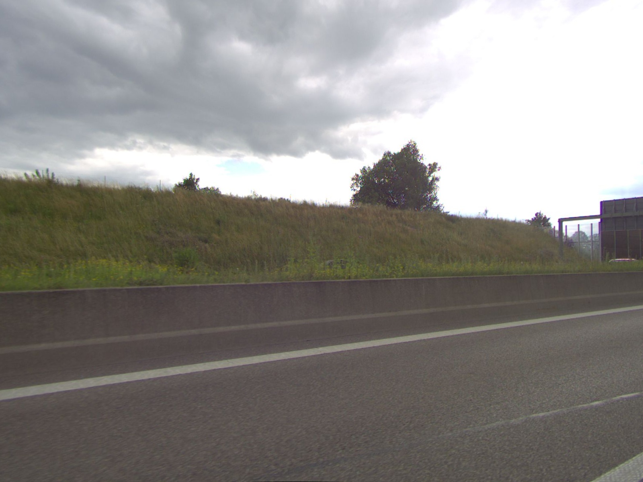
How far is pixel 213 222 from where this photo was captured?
40.3m

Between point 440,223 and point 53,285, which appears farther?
point 440,223

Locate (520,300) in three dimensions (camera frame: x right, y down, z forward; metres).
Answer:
(4.74, 1.38, 9.76)

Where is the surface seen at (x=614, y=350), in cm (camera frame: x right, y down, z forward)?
(433, 156, 611)

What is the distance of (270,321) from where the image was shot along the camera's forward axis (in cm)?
614

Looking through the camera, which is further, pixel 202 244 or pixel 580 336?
pixel 202 244

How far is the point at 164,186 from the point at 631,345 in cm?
4218

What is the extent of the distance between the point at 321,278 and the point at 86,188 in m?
38.4

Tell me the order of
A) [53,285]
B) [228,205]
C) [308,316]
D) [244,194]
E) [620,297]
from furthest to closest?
[244,194] > [228,205] > [620,297] > [308,316] > [53,285]

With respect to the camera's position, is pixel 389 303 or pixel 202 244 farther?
pixel 202 244

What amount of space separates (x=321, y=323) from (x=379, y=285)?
1.47 meters

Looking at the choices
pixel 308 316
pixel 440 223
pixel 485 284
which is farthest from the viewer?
pixel 440 223

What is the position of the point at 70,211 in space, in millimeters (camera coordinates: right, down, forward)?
(-22023, -2535, 33498)

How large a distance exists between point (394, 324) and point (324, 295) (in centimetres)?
162

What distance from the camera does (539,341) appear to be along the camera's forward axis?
6.54m

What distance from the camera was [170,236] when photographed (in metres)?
34.9

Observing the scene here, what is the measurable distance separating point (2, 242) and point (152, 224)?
11292 mm

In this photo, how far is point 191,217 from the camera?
39302 millimetres

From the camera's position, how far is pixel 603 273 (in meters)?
12.5

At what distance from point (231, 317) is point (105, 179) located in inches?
1583

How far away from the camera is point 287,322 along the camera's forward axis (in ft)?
20.5

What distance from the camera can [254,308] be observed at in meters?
6.03

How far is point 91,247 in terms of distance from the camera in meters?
30.2
